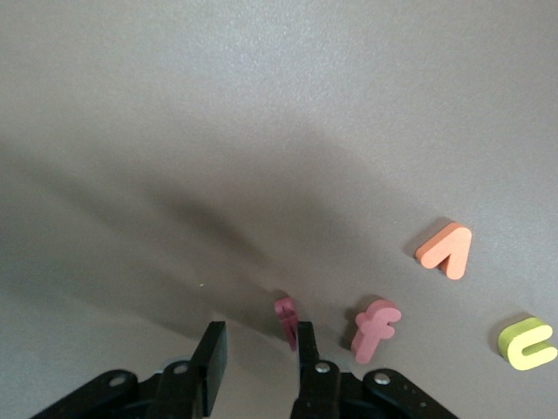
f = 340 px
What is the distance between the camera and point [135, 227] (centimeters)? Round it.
It's 15 cm away.
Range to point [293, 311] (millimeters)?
I'd estimate 155 mm.
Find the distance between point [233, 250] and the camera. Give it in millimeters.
Point [233, 250] sits about 152 mm away.
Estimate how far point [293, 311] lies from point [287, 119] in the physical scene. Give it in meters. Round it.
About 0.09 m.
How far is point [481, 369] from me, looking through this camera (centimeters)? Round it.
Looks like 18 cm.
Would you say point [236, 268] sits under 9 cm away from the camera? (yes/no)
no
